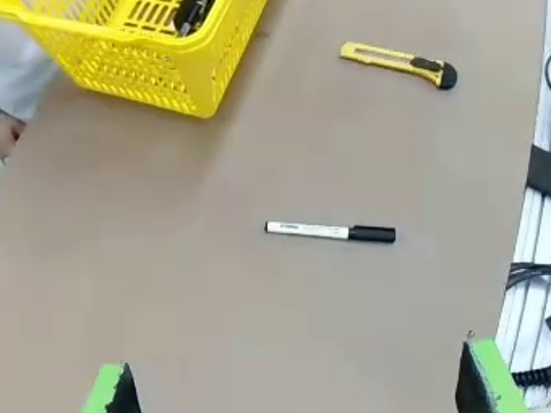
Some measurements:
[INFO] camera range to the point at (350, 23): 72.3 cm
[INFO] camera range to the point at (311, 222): 62.1 cm
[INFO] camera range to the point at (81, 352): 57.6 cm
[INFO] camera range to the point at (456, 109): 66.7 cm
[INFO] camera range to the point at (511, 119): 65.9 cm
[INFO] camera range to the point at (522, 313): 70.8 cm
